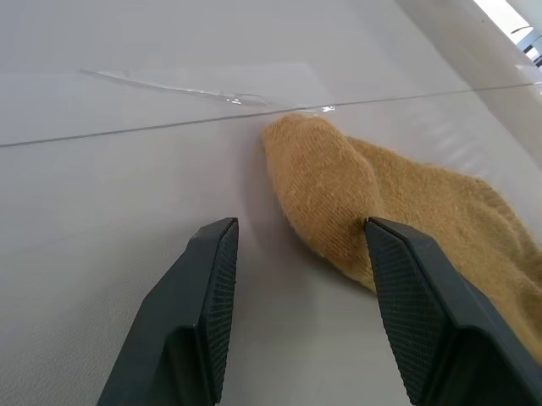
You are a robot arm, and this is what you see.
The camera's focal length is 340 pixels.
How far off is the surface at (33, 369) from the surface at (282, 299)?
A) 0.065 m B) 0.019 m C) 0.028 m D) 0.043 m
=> A
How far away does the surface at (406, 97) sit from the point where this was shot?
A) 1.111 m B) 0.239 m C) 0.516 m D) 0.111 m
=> B
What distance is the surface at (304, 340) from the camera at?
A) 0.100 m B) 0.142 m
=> A
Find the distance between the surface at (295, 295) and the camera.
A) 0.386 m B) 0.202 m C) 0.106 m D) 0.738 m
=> C
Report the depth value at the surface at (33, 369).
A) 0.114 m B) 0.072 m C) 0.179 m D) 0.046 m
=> B
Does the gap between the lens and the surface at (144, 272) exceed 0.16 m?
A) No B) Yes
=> A
